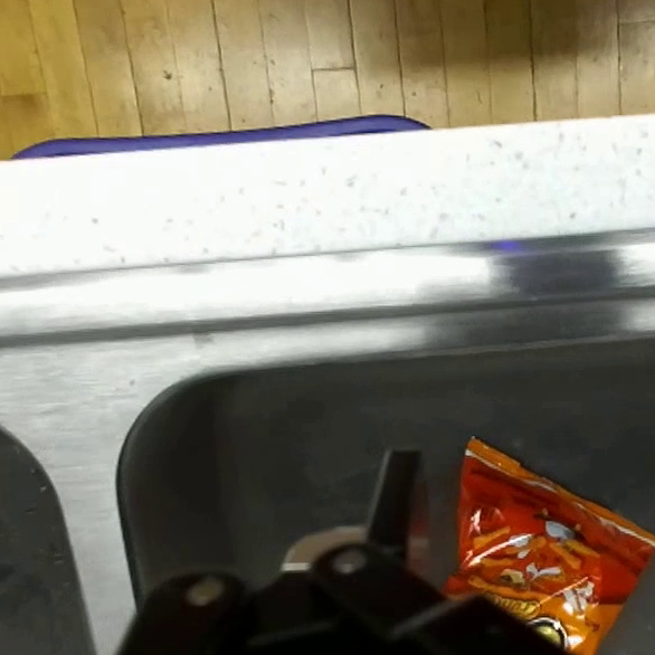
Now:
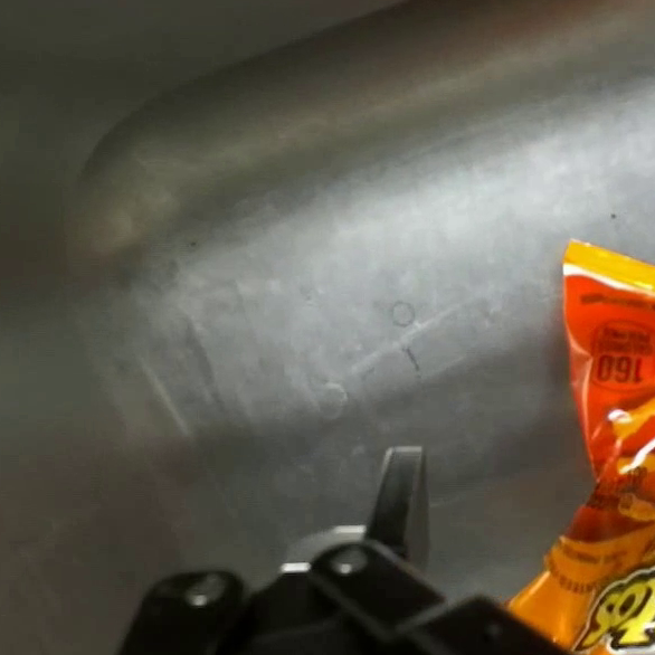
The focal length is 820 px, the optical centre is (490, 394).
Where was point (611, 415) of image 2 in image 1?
[473, 536]
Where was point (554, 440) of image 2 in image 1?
[443, 532]
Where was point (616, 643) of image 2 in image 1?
hidden
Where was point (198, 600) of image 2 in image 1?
on the gripper
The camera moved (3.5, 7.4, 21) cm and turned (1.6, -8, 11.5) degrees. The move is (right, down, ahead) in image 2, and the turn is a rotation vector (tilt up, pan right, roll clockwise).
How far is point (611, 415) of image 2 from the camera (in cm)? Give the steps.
Same point in image 1: (473, 536)
Lens distortion: small
Without the rotation = (473, 536) rotated by (-1.6, 8, -11.5) degrees = (619, 550)
Shift in y = 550 − 415 = 135 px
Pixels from centre = 550 − 394 = 156 px
Depth = (focal length × move down − pixels from centre × move ahead) ÷ shift = (820 × 7.4 − 156 × 21) ÷ 135 = (6068 − 3276) ÷ 135 = 2792 ÷ 135 = 20.7 cm
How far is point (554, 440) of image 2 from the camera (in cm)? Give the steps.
Same point in image 1: (443, 532)
Lens distortion: small
Without the rotation = (443, 532) rotated by (-1.6, 8, -11.5) degrees = (588, 551)
Shift in y = 551 − 440 = 111 px
Pixels from centre = 551 − 394 = 157 px
Depth = (focal length × move down − pixels from centre × move ahead) ÷ shift = (820 × 7.4 − 157 × 21) ÷ 111 = (6068 − 3297) ÷ 111 = 2771 ÷ 111 = 25.0 cm
